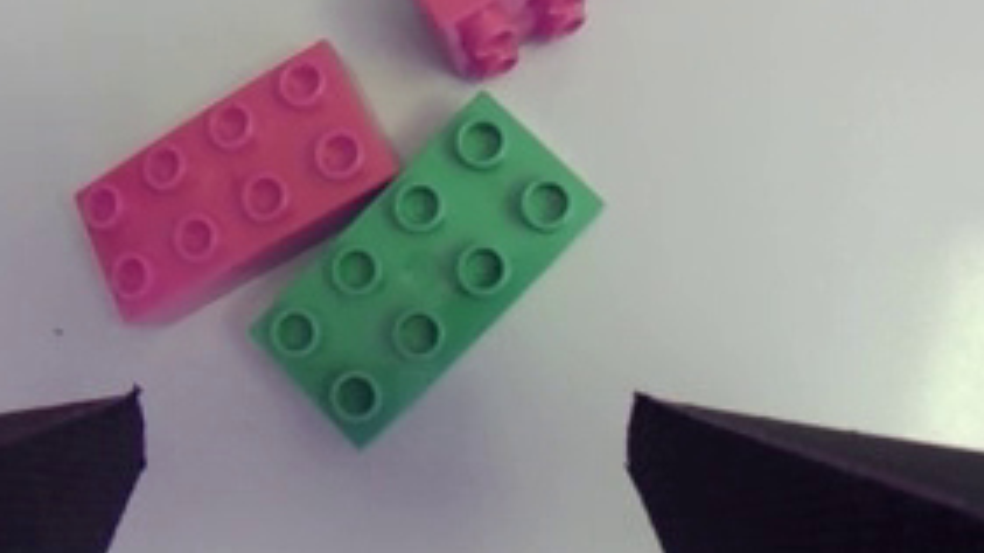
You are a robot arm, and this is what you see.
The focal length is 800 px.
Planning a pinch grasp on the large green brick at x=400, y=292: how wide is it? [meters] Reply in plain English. The large green brick at x=400, y=292 measures 0.030 meters across.
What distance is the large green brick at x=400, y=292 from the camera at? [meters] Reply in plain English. The depth at the large green brick at x=400, y=292 is 0.143 meters.
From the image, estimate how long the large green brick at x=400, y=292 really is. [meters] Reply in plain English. The span of the large green brick at x=400, y=292 along its longest direction is 0.062 meters.
